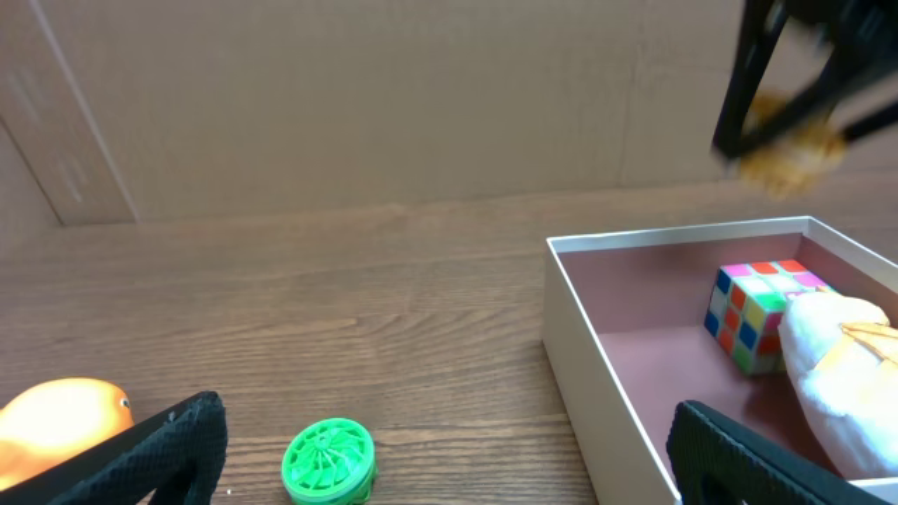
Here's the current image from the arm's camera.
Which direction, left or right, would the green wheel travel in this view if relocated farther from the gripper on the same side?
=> Left.
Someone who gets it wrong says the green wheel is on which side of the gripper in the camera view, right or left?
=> Right.
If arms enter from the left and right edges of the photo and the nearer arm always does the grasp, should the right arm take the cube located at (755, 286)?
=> Yes.
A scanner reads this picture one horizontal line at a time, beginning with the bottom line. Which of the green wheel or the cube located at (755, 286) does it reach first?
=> The green wheel.
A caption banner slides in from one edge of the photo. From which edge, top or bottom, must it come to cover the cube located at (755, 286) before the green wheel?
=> Top.
